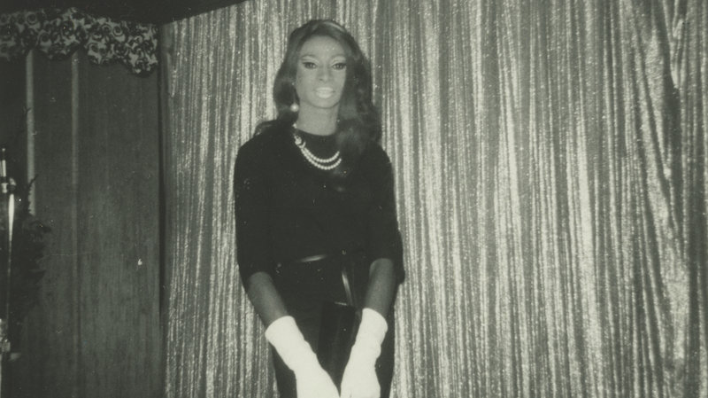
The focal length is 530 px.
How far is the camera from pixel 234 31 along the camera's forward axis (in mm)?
2986

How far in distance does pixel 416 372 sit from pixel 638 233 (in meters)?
1.10

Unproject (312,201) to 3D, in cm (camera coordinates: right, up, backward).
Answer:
(-12, -1, -160)

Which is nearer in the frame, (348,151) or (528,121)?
(348,151)

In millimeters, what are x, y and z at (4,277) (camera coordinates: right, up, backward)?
(-1741, -393, -2648)

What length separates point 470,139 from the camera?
2312mm

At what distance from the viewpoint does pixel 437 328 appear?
2.35 metres

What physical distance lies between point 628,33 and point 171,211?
100 inches

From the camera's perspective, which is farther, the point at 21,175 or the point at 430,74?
the point at 21,175

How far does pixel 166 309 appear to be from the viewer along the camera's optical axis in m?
3.20

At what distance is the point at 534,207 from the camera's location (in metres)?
2.16

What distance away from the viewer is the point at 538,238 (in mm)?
2146

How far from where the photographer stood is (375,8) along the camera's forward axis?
2545 millimetres

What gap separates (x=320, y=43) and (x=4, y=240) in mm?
1824

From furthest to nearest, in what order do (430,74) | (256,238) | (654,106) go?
(430,74) > (654,106) > (256,238)

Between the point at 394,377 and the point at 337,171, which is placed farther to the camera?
the point at 394,377

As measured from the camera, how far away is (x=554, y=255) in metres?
2.11

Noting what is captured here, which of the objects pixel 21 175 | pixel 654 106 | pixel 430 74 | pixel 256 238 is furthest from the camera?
pixel 21 175

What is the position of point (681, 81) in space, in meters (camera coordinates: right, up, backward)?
(1.16, 0.41, -1.88)

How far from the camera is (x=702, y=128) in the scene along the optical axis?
6.00 ft

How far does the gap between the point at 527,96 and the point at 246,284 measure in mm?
1401

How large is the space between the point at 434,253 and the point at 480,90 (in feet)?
2.42

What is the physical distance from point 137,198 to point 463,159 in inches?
81.2
